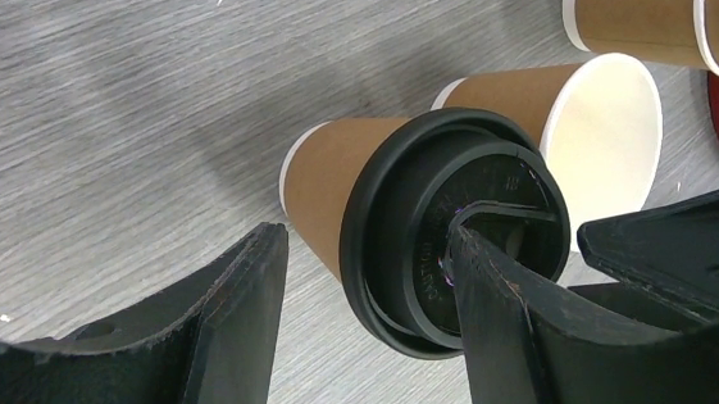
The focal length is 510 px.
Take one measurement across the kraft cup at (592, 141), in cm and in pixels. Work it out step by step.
Real size ~ 8.7 cm
Endpoints: (521, 69), (646, 196)
Apparent size = sqrt((646 - 521)**2 + (196 - 69)**2) = 178 px
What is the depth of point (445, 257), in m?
0.16
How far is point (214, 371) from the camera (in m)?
0.08
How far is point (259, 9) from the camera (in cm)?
21.7
